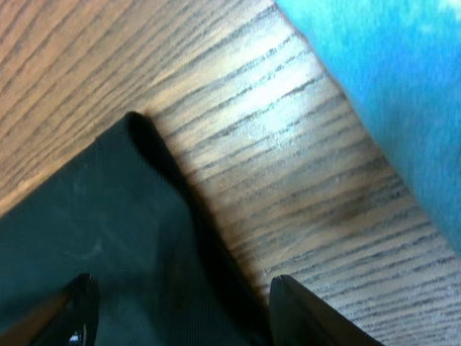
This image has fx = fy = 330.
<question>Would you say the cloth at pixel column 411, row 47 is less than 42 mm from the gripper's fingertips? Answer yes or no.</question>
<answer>No.</answer>
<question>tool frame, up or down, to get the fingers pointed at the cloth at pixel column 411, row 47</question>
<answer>Up.</answer>
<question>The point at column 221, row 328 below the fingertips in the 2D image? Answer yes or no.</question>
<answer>Yes.</answer>
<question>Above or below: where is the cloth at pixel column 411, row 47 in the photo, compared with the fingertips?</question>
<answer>Above.</answer>
